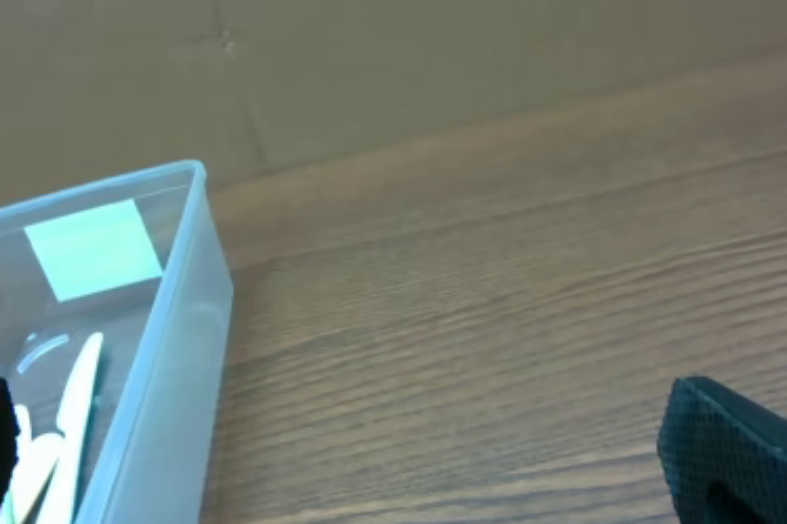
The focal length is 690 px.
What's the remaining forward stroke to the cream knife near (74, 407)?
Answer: The cream knife near (74, 407) is 0.237 m ahead.
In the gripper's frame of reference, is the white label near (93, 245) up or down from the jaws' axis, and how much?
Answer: The up/down move of the end effector in its own frame that lines it up with the white label near (93, 245) is 0.175 m down.
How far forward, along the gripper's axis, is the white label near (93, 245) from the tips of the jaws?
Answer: That'd be 0.334 m.
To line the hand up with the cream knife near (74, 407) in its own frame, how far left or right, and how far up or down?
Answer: It's 0.154 m to the left and 0.229 m down.
